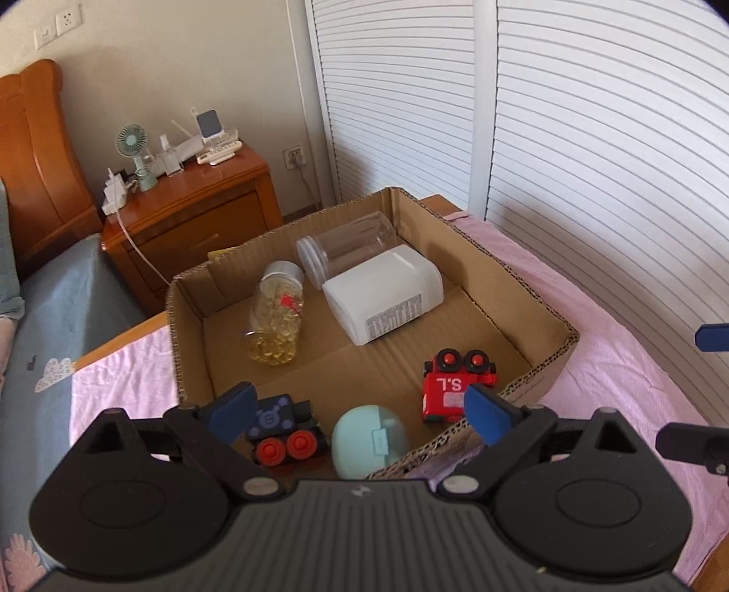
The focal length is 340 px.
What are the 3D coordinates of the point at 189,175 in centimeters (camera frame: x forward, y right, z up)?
(80.4, -47.1, 35.9)

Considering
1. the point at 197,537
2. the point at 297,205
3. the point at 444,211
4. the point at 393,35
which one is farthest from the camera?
the point at 297,205

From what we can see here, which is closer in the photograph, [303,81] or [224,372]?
[224,372]

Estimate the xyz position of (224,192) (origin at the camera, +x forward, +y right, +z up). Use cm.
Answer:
(76.3, -33.6, 27.9)

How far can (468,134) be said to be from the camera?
0.604 metres

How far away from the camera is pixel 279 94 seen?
40.01 inches

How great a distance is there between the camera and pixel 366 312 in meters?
0.255

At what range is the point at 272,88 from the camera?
989 mm

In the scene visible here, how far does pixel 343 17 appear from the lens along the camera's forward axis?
701 mm

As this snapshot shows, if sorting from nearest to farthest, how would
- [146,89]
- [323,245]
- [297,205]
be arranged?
[323,245]
[146,89]
[297,205]

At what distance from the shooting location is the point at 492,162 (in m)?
0.554

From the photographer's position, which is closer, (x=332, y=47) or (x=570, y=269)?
(x=570, y=269)

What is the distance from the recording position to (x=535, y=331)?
22.6 cm

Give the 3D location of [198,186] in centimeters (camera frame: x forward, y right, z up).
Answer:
(74.0, -40.2, 29.5)

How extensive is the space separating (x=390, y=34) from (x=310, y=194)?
80.8 centimetres

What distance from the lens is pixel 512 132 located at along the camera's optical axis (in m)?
0.477

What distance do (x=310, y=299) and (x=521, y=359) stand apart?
202 mm

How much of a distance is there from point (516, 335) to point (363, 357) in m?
0.126

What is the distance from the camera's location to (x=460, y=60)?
500 mm

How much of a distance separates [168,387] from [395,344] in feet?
0.726

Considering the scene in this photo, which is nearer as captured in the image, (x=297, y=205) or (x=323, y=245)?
(x=323, y=245)

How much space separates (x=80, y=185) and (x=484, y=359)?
1.042 meters

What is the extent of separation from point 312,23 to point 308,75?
0.679 ft
